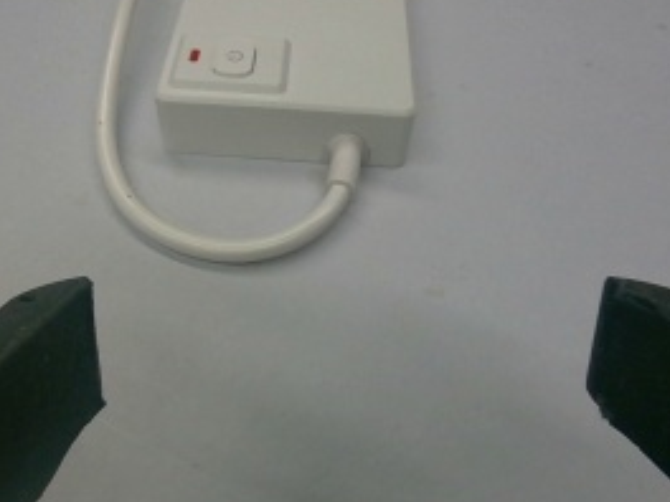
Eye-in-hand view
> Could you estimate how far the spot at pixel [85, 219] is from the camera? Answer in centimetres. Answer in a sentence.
The range from the camera to the spot at pixel [85, 219] is 17.3 cm.
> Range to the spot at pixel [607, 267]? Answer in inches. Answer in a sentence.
Seen from the camera, the spot at pixel [607, 267] lies at a depth of 7.3 in.
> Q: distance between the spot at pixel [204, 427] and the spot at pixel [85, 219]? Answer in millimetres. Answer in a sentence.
A straight line from the spot at pixel [204, 427] to the spot at pixel [85, 219] would be 80 mm long.
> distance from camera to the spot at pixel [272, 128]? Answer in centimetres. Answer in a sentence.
From where the picture was taken, the spot at pixel [272, 128] is about 18.4 cm away.
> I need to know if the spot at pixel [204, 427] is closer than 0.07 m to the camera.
no
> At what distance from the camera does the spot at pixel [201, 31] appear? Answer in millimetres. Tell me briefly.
The depth of the spot at pixel [201, 31] is 194 mm.
